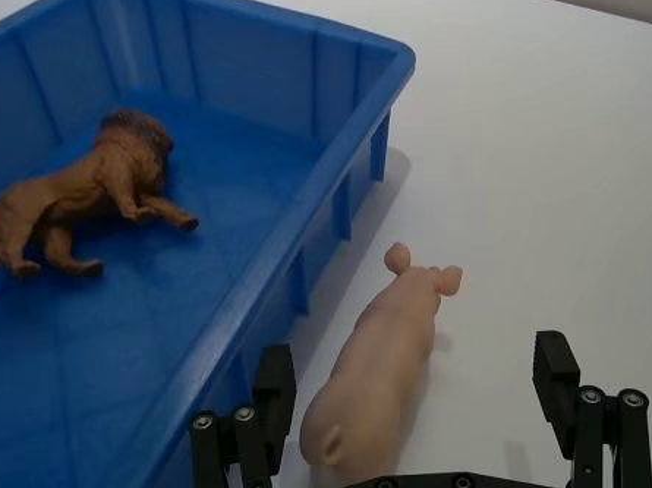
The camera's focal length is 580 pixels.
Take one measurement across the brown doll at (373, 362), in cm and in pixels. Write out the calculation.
Real size ≈ 2.8 cm
Edge pixels: (342, 350), (419, 381)
Apparent size = sqrt((419 - 342)^2 + (381 - 350)^2) = 83 px
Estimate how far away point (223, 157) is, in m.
0.314
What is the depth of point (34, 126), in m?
0.283
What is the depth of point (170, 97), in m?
0.342
